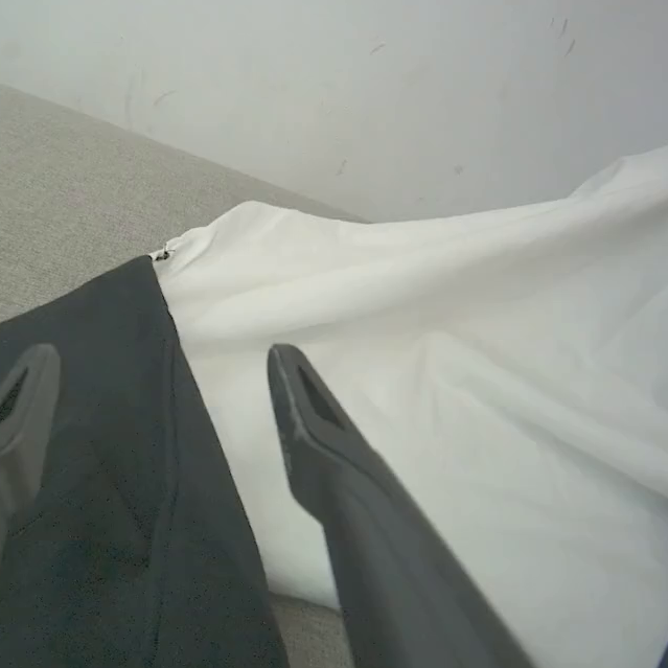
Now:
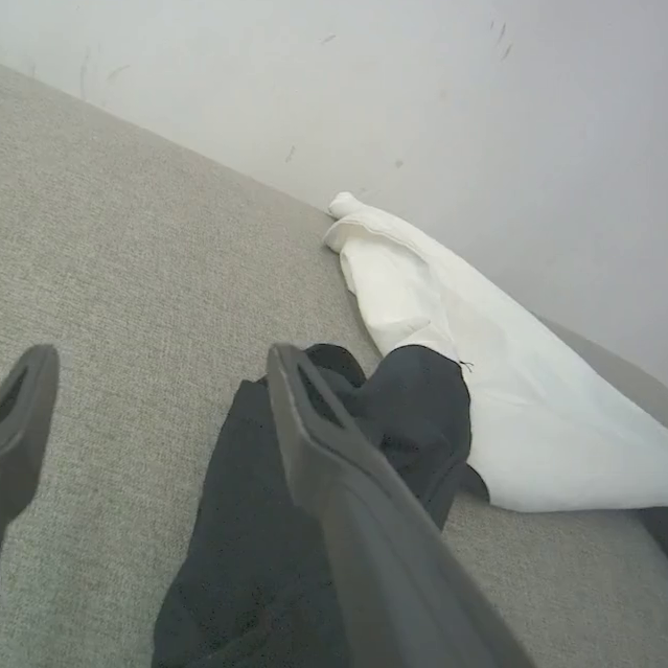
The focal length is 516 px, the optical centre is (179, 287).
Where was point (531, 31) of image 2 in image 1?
[595, 25]
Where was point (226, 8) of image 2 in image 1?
[269, 28]
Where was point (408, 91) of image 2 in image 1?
[464, 96]
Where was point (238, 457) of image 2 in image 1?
hidden
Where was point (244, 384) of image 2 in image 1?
hidden
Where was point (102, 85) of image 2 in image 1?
[148, 113]
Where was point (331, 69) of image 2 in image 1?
[382, 80]
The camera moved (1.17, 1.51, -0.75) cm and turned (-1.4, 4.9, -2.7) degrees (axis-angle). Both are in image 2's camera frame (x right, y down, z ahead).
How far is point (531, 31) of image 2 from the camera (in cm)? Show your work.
Match in image 1: (595, 25)
Lens distortion: too large to triangulate
Estimated depth ~ 51.6 cm
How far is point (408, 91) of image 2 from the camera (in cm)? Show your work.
Match in image 1: (464, 96)
Lens distortion: too large to triangulate
Estimated depth ~ 56.5 cm
